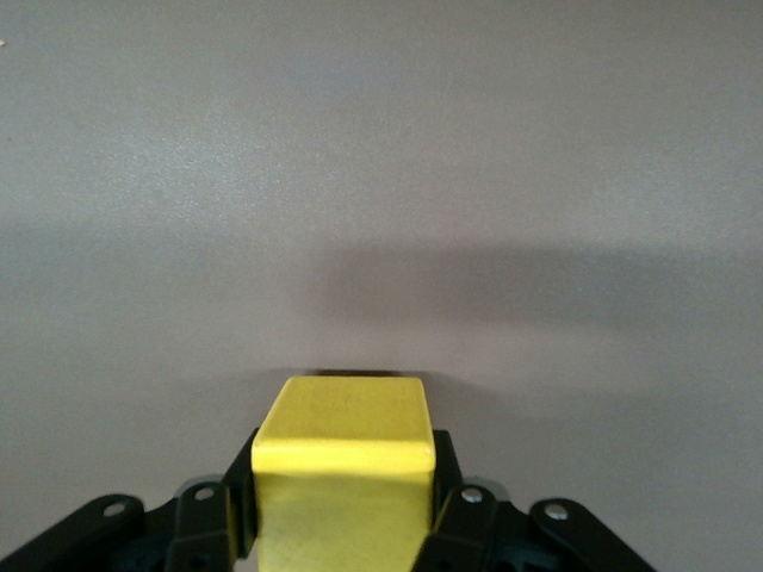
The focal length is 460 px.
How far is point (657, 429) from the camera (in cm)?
18.0
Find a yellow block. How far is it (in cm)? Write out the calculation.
Position in the image: (342, 449)
Edges: (255, 474), (432, 474)
Apparent span = 432 - 255 = 177 px
Physical span ≈ 4.9 cm
Distance from the camera = focal length · physical span / apparent span = 460 · 4.9 / 177 = 12.7 cm
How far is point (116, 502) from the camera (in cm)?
11.1
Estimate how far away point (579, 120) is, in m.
0.17
